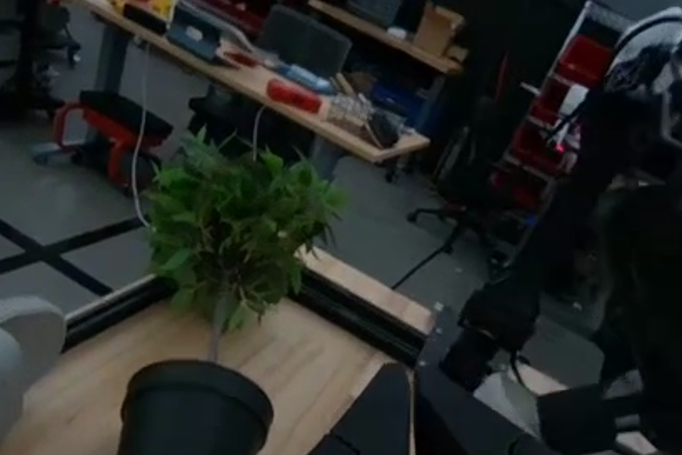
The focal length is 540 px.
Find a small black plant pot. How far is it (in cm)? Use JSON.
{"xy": [197, 410], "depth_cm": 38.8}
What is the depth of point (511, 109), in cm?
377.7
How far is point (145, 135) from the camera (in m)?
2.544
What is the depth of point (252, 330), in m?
0.663
